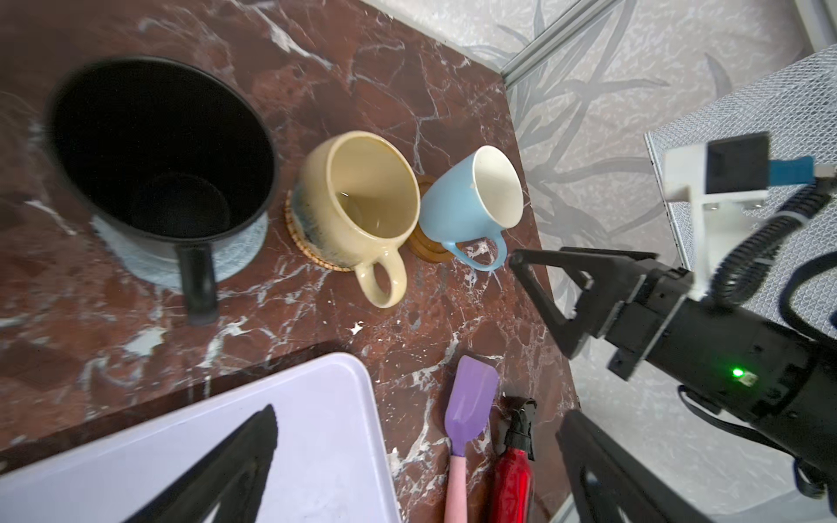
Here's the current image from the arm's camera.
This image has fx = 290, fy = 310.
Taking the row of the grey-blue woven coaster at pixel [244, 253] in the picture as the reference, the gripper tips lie below it.
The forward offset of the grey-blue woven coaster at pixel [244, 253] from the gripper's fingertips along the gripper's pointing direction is 16.0 cm.
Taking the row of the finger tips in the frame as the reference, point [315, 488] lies below it.
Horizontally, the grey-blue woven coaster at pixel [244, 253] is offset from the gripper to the left.
